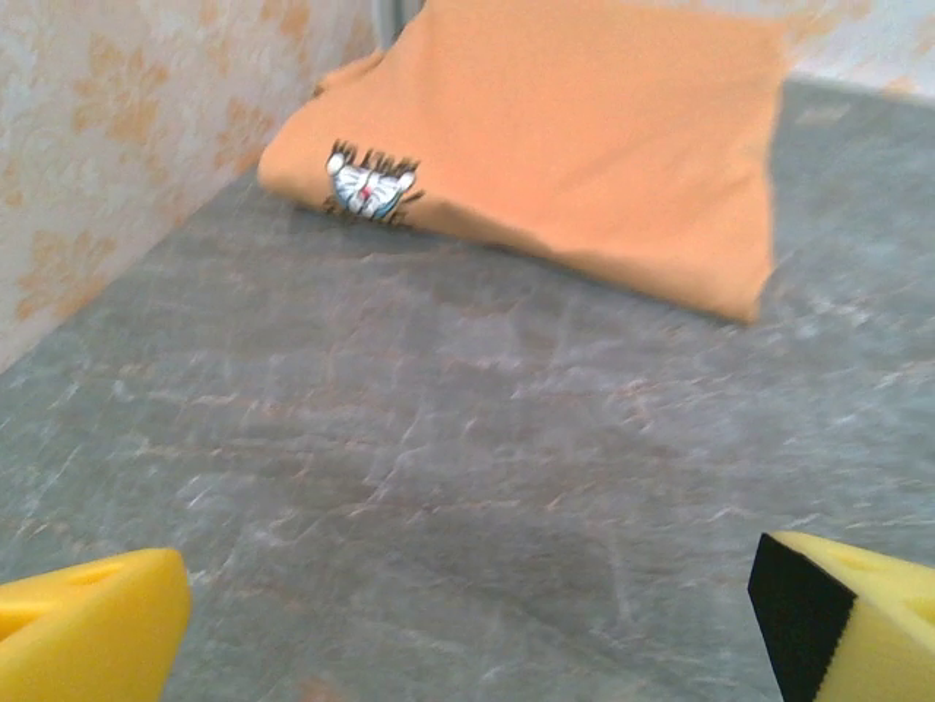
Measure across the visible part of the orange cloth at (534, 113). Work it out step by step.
Physical size ~ 22.3 cm
Endpoints: (349, 65), (767, 175)
Size in pixels = sqrt((767 - 349)**2 + (175 - 65)**2) = 432 px
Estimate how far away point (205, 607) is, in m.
0.166
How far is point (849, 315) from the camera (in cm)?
23.9
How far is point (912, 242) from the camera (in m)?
0.269
